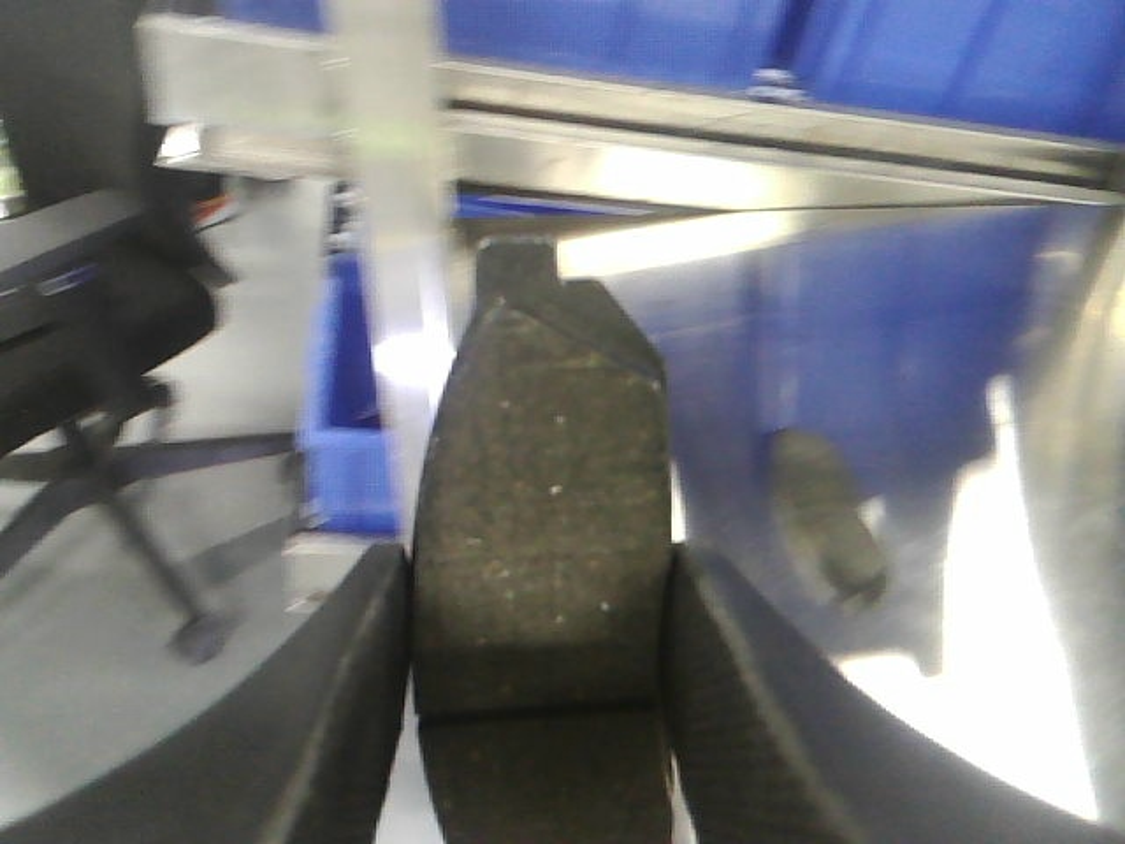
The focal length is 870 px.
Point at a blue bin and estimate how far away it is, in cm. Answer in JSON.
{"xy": [341, 438], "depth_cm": 85.1}
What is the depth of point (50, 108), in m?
1.029
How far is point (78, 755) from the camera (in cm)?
117.4
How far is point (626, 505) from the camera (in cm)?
10.6
